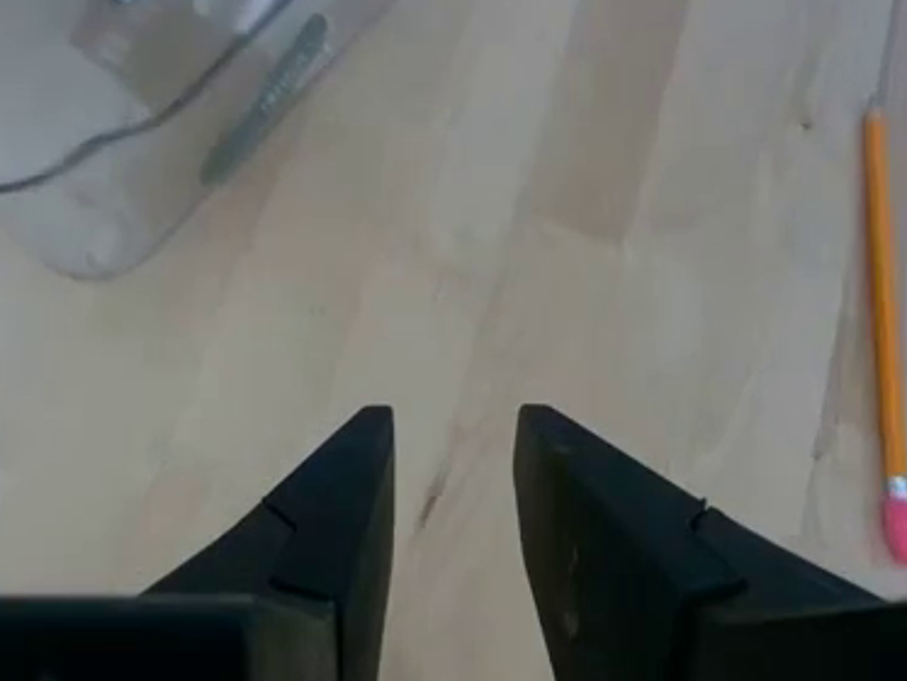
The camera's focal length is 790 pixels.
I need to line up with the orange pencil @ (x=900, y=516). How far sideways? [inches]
7.3 in right or so.

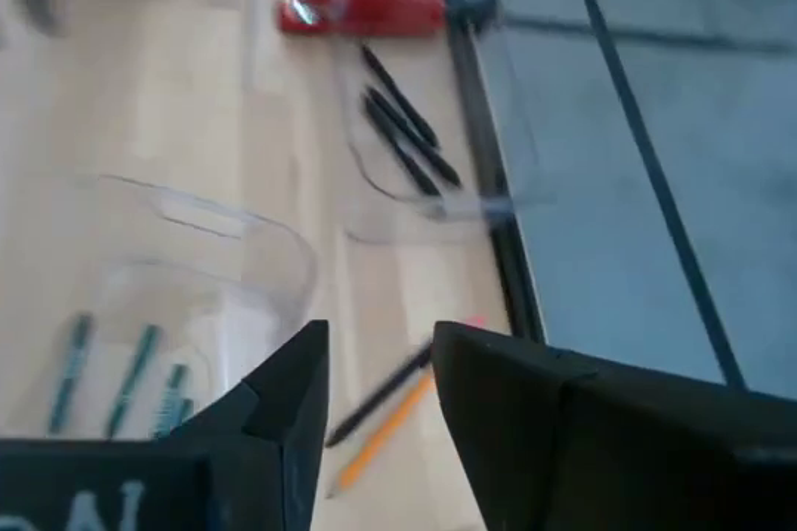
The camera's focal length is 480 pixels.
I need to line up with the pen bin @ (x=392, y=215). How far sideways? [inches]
1.7 in right or so.

